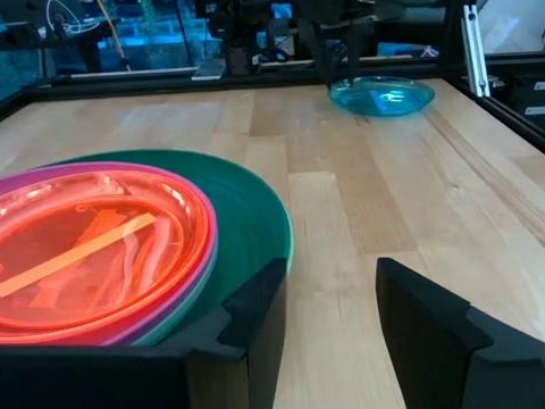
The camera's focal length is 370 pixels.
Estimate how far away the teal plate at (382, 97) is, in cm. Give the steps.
True size ≈ 15.4 cm
Edges: (329, 96), (434, 96)
Apparent size = 434 - 329 = 105 px
Distance from the camera = focal length × true size / apparent size = 370 × 15.4 / 105 = 54.3 cm
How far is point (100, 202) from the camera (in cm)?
26.2
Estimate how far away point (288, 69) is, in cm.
64.9
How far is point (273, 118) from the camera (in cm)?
51.0
